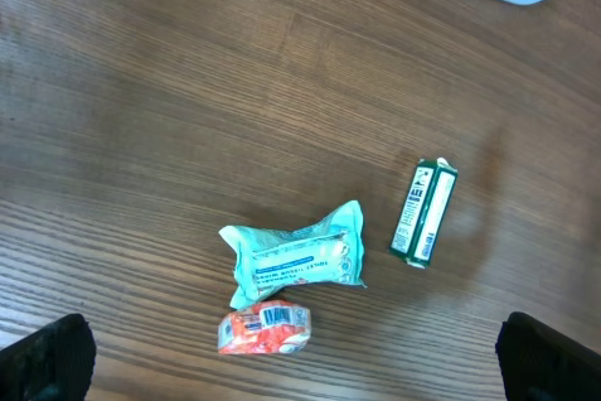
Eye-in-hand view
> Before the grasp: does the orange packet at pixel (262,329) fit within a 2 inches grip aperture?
yes
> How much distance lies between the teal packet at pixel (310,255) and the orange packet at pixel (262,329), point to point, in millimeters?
71 millimeters
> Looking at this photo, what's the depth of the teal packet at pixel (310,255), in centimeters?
33.6 centimeters
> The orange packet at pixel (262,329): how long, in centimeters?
7.4 centimeters
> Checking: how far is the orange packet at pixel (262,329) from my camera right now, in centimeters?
32.8 centimeters
